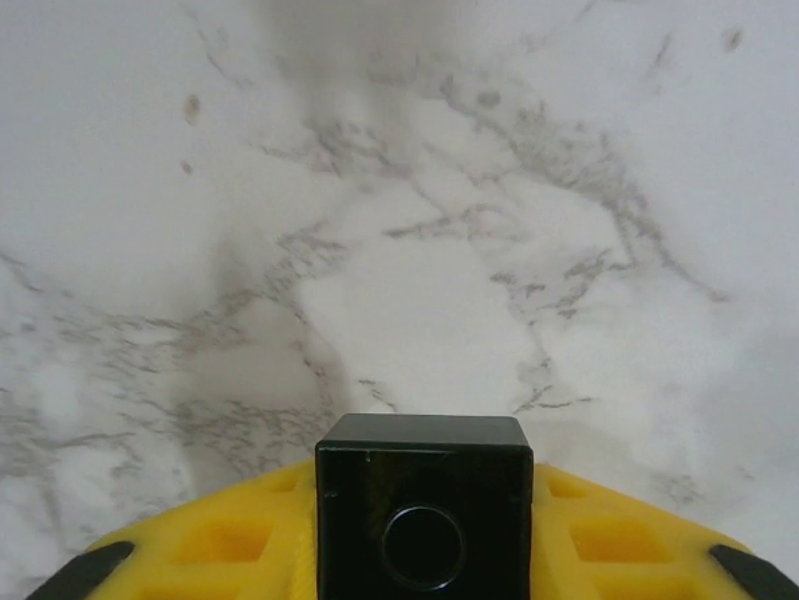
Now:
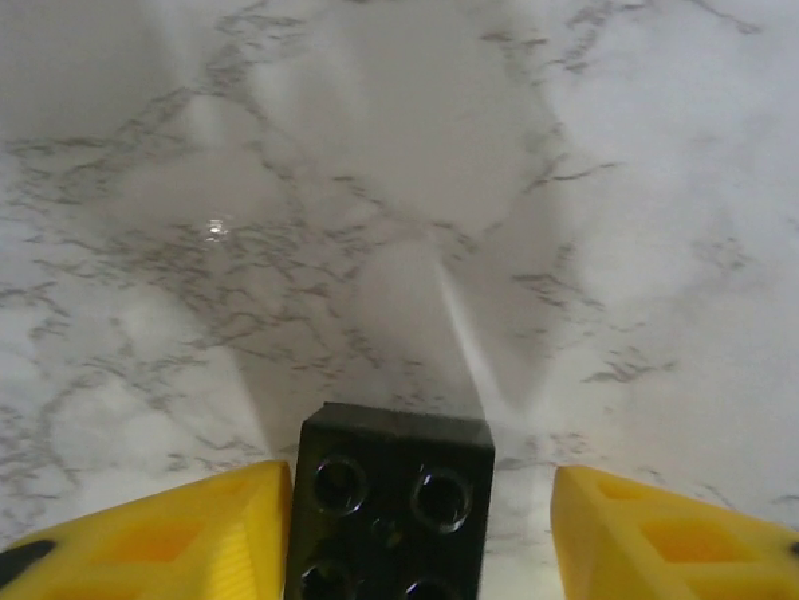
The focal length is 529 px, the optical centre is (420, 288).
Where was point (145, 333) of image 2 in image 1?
[198, 485]
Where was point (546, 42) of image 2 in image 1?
[544, 288]
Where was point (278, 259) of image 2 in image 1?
[308, 441]
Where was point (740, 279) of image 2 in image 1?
[690, 512]
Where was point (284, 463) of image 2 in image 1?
on the gripper
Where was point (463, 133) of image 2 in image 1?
[467, 357]
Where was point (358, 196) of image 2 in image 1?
[377, 398]
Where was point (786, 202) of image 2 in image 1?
[736, 451]
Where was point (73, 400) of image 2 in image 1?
hidden
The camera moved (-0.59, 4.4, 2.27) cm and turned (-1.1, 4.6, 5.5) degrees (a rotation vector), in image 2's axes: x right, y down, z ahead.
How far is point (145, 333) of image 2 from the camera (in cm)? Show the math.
Same point in image 1: (198, 485)
Lens distortion: small
With the camera's turn undone = (198, 485) rotated by (1.1, -4.6, -5.5) degrees = (169, 503)
Parallax in y = 503 - 333 = 170 px
Pixels from centre = 503 - 288 = 215 px
Depth = (focal length * move down - pixels from centre * move ahead) / parallax = (529 * 4.4 - 215 * 2.27) / 170 = (2327.6 - 488.05) / 170 = 1839.55 / 170 = 10.8 cm
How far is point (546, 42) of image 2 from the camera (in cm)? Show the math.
Same point in image 1: (544, 288)
Lens distortion: small
With the camera's turn undone = (544, 288) rotated by (1.1, -4.6, -5.5) degrees = (499, 268)
Parallax in y = 268 - 42 = 226 px
Pixels from centre = 268 - 288 = -20 px
Depth = (focal length * move down - pixels from centre * move ahead) / parallax = (529 * 4.4 - (-20) * 2.27) / 226 = (2327.6 - (-45.4)) / 226 = 2373 / 226 = 10.5 cm
